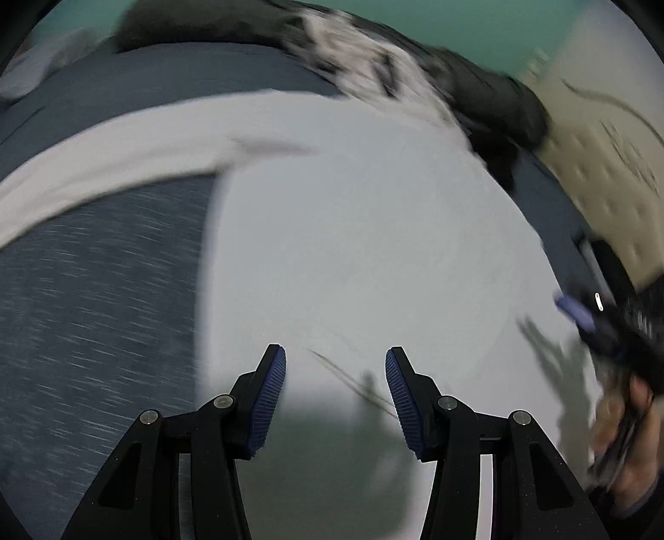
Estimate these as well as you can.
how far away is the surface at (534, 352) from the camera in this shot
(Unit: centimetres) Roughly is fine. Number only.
22
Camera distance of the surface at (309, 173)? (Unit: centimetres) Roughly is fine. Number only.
24
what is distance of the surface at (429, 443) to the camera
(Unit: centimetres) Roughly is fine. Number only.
6
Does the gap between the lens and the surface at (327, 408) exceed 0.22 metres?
Nope.
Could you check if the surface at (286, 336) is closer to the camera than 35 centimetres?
Yep.
